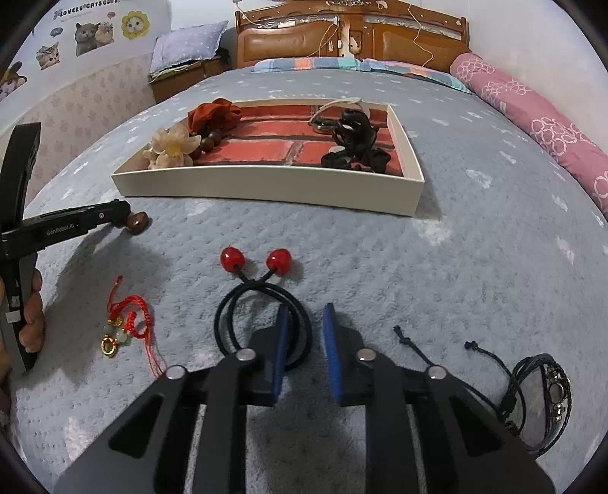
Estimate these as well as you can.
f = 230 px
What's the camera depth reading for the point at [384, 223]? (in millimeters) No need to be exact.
Around 170 millimetres

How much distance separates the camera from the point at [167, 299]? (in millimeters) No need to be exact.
Around 132 millimetres

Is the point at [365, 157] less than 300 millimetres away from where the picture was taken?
Yes

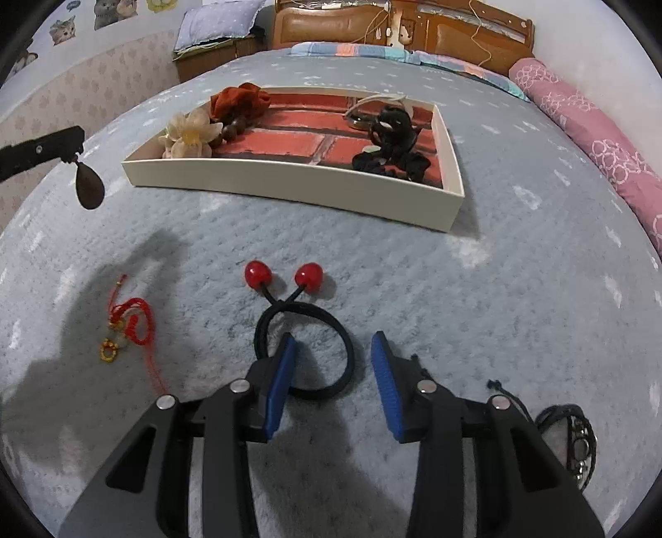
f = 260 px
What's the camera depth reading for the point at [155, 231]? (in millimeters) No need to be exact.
Around 171 millimetres

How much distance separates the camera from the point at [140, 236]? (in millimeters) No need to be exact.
Around 168 millimetres

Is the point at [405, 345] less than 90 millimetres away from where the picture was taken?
No

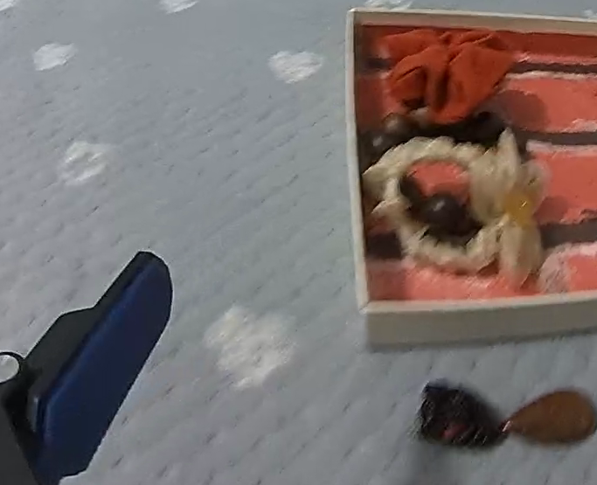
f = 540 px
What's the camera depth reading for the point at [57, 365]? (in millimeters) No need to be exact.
Around 82 millimetres

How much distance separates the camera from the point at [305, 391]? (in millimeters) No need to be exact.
Around 220 millimetres

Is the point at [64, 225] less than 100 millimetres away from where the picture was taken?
No

